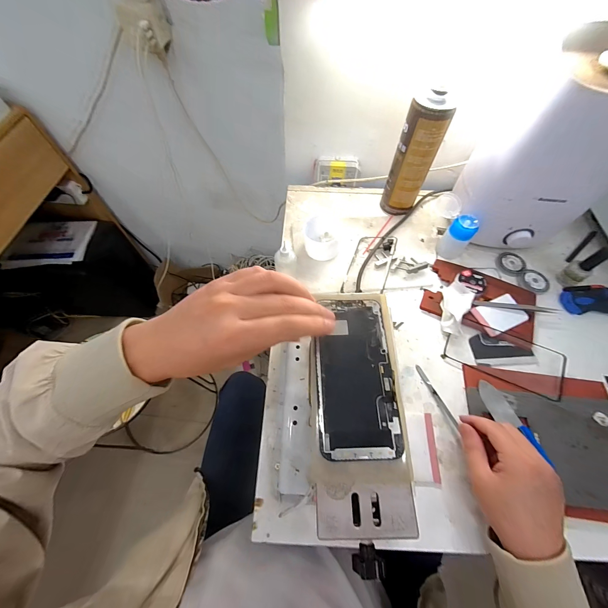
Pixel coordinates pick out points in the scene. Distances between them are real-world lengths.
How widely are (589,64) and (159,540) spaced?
28.69 inches

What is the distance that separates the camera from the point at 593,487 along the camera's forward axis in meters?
0.332

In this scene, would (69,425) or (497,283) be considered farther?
(497,283)

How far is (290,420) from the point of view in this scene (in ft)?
0.981

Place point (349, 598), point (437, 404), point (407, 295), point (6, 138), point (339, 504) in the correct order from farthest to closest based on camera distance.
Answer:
1. point (6, 138)
2. point (407, 295)
3. point (437, 404)
4. point (349, 598)
5. point (339, 504)

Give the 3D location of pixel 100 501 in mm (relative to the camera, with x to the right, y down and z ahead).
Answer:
(-643, 625, 869)

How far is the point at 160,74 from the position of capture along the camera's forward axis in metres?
0.568

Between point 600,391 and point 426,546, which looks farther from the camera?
point 600,391

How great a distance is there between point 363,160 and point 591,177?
1.155ft

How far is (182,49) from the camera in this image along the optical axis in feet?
1.822

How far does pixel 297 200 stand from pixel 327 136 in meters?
0.134

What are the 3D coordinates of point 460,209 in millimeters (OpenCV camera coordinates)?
(268, -161, 470)

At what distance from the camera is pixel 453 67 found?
0.414 metres

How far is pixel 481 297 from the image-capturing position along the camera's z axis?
0.454 meters

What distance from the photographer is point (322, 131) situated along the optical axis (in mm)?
533

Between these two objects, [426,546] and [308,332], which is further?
[426,546]

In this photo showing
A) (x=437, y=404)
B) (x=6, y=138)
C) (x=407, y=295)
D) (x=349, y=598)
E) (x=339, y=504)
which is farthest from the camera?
(x=6, y=138)

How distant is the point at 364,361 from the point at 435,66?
47.3 centimetres

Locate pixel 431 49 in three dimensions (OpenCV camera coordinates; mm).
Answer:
(191, -381, 411)

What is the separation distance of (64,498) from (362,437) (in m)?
1.067

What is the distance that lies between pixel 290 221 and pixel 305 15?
0.294 m

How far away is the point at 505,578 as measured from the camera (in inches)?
10.33

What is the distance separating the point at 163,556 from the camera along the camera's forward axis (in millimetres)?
264
